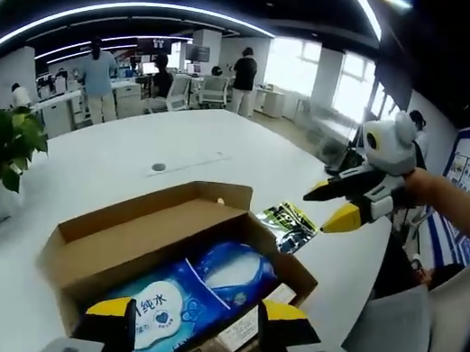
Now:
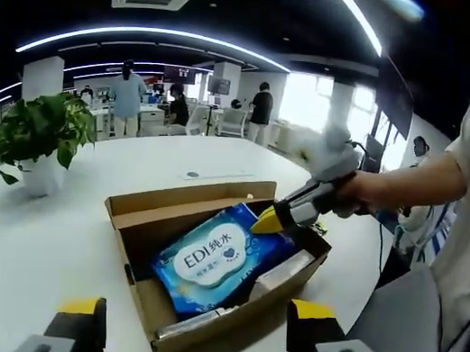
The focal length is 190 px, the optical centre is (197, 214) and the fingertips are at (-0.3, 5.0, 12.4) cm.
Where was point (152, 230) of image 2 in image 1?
[93, 281]
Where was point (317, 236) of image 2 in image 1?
[301, 268]
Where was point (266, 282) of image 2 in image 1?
[225, 341]
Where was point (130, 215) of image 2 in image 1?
[81, 243]
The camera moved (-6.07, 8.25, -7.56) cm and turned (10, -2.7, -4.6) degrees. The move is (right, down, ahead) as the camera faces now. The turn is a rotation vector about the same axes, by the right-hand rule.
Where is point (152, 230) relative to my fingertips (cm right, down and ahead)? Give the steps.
Match in image 1: (93, 281)
Lens distortion: too large to triangulate
Estimated depth ~ 26.0 cm
Right of the camera ~ -6.3 cm
Down from the camera ~ 2.4 cm
From the fingertips = (right, down, depth) - fingertips = (-6.3, 2.4, 26.0) - (-0.3, 5.0, 12.4) = (-6.0, -2.6, 13.6) cm
Would the fingertips close on that exact spot? no
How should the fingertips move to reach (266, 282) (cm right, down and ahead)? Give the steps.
Match in image 1: (225, 341)
Lens distortion: too large to triangulate
Estimated depth ~ 21.8 cm
Right of the camera ~ 8.7 cm
Down from the camera ~ 8.6 cm
From the fingertips = (right, down, depth) - fingertips = (8.7, 8.6, 21.8) - (-0.3, 5.0, 12.4) = (9.0, 3.6, 9.4) cm
Would the fingertips close on that exact spot? no
